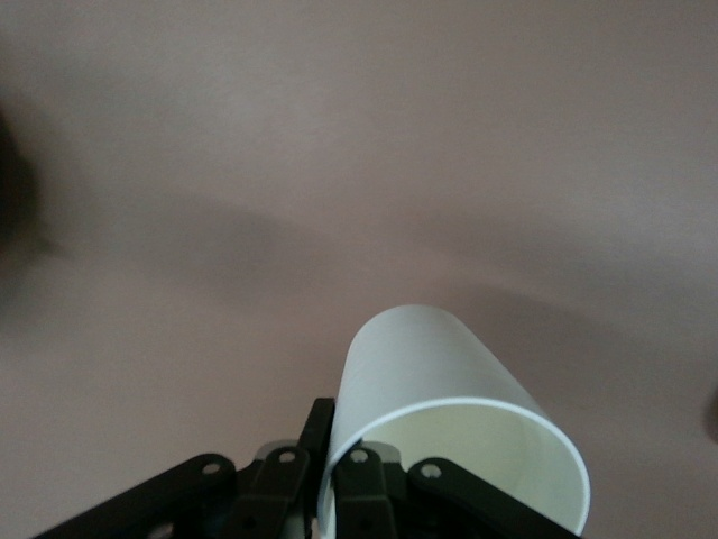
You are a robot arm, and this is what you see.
Input: How far from the camera would you say the spot at pixel column 138, row 512 is? Use cm. Just the number.
Output: 9.6
Input: Along the optical axis, what's the offset from the spot at pixel column 513, row 485 to the spot at pixel column 321, row 126? Use cm. Just the number.
Output: 15.6
Input: Estimate the distance that separates the spot at pixel column 303, row 295 and the spot at pixel column 699, row 235. Use cm. Just the number.
Output: 30.1
Input: Let me know the depth of the spot at pixel column 303, row 295. Use cm. Just the number.
Output: 35.2
Input: Is the spot at pixel column 699, row 235 less than 13 centimeters from the camera?
Output: no
